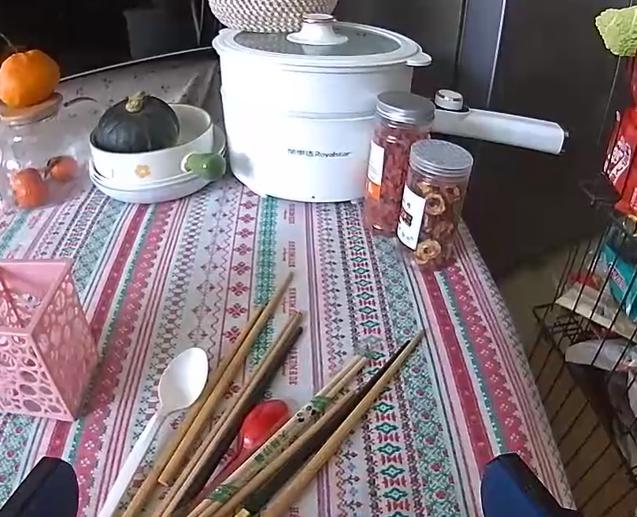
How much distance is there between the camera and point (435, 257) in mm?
471

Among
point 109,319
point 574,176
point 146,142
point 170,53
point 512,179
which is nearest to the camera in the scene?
point 109,319

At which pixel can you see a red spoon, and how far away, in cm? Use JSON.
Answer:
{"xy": [259, 421], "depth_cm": 31.8}

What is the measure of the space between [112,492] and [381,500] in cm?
17.6

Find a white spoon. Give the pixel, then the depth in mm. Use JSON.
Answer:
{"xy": [183, 378], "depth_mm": 343}

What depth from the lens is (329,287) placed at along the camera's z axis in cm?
44.9

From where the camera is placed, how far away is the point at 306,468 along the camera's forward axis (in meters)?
0.293

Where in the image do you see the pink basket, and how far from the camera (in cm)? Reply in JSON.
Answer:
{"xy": [27, 337], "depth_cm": 25.4}

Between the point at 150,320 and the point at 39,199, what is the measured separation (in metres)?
0.275

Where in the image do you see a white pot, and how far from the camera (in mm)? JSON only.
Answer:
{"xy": [310, 114], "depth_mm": 473}

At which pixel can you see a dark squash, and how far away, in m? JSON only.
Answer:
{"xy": [153, 145], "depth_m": 0.517}

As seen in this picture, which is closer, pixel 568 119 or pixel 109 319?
pixel 109 319

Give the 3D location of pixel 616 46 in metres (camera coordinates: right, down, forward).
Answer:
(0.248, -0.184, 0.321)

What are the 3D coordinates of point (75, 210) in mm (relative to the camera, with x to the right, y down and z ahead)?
(-291, -65, 533)

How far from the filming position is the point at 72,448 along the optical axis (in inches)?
11.59

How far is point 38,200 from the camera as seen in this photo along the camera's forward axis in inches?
21.01

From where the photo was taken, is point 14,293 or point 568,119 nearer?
point 14,293

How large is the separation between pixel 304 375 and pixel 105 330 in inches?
6.99

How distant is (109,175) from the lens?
0.513 m

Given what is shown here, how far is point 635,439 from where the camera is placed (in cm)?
41.3

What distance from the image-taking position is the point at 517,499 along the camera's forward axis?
0.086m

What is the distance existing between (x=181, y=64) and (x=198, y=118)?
0.727 ft
